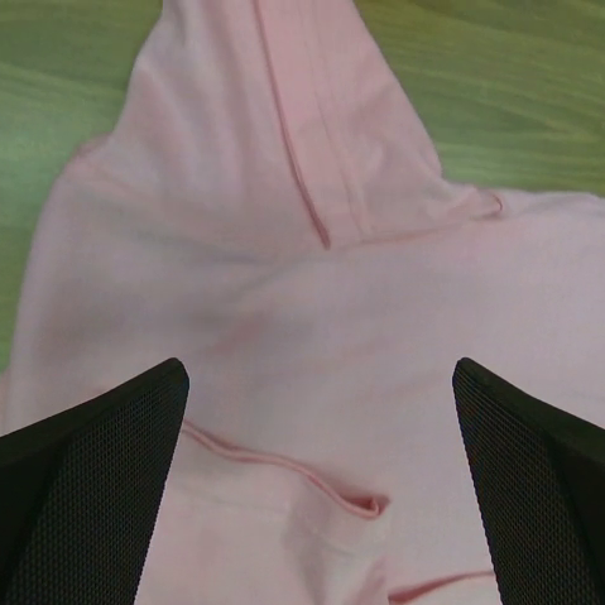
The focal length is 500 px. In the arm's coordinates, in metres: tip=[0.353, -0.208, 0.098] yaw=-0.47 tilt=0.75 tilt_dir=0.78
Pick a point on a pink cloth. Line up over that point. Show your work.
Pink cloth: at (265, 230)
Going straight down, the gripper lands at: (275, 323)
Error right in the image ≈ -0.003 m
Error up in the image ≈ 0.041 m
Image right, in the arm's axes = (cos(yaw), sin(yaw)) = (cos(-0.47), sin(-0.47)) = (0.892, -0.453)
Image up, in the arm's axes = (-sin(yaw), cos(yaw)) = (0.453, 0.892)
Move = error right · image right + error up · image up = -0.003 · (0.892, -0.453) + 0.041 · (0.453, 0.892) = (0.016, 0.038) m
Goal = tip + move = (0.353, -0.208) + (0.016, 0.038) = (0.369, -0.170) m
Length of the move = √(0.016² + 0.038²) = 0.041 m
Lined up before moving (within 0.02 m)? 0.041 ≥ 0.02, so no
